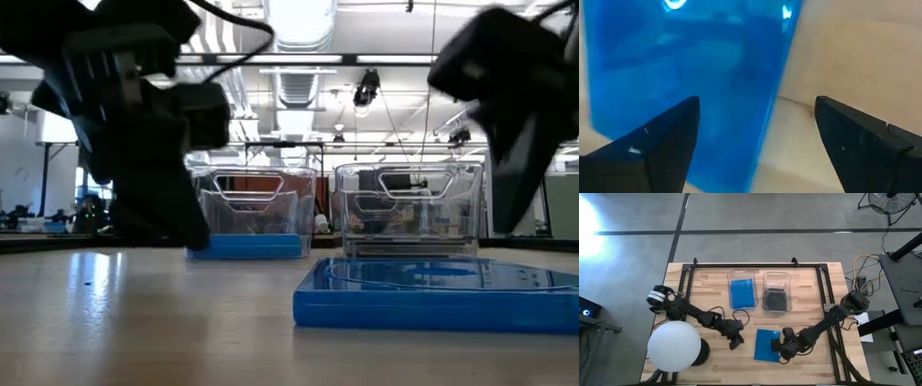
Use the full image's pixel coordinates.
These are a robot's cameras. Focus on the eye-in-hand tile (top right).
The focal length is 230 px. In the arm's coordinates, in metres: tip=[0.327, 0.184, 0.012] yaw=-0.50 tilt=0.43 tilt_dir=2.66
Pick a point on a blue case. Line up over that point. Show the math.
Blue case: pixel (686, 35)
Spot straight below the gripper: (774, 94)
Error right in the picture ≈ -0.057 m
Error up in the picture ≈ 0.027 m
Picture right, in the arm's axes = (cos(yaw), sin(yaw)) = (cos(-0.50), sin(-0.50)) = (0.878, -0.479)
Picture up, in the arm's axes = (-sin(yaw), cos(yaw)) = (0.479, 0.878)
Move = error right × picture right + error up × picture up = -0.057 × (0.878, -0.479) + 0.027 × (0.479, 0.878) = (-0.037, 0.051) m
Goal = tip + move = (0.327, 0.184) + (-0.037, 0.051) = (0.290, 0.235) m
Distance to move = √((-0.037)² + 0.051²) = 0.063 m
Already lined up (within 0.02 m)? 0.063 ≥ 0.02, so no
